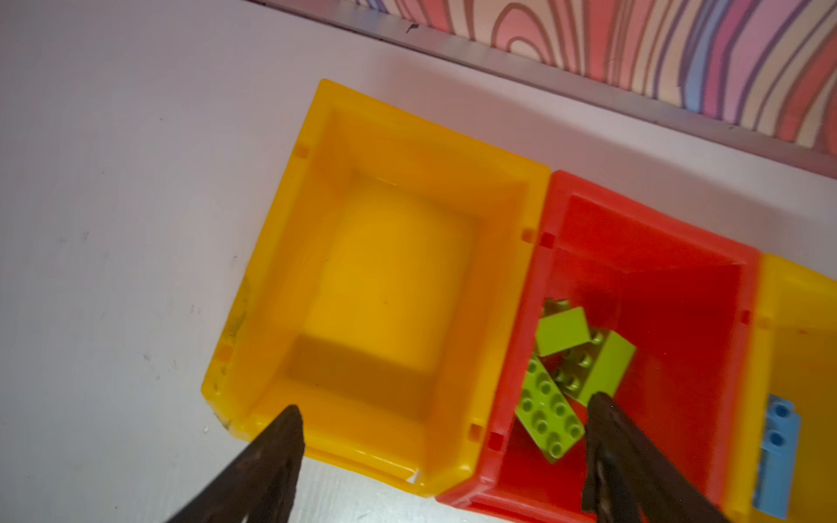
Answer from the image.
On a round trip from its current spot to the lime green lego near (545,412) and back, does the gripper's return leg head left in the camera view? yes
If this photo were printed on thin paper and viewed from the printed side, on which side would the lime green lego near (545,412) be: left or right? right
